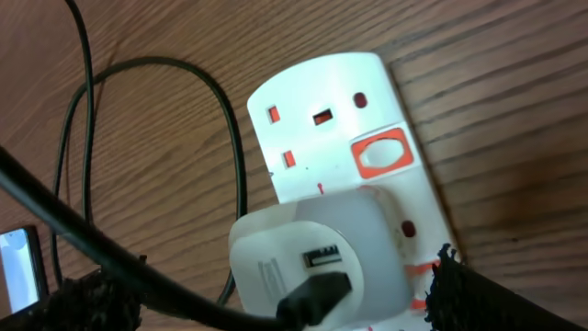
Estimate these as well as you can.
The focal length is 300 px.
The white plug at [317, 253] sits 0.097 metres from the camera.
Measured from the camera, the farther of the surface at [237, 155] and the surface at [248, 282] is the surface at [237, 155].
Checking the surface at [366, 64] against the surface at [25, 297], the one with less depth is the surface at [366, 64].
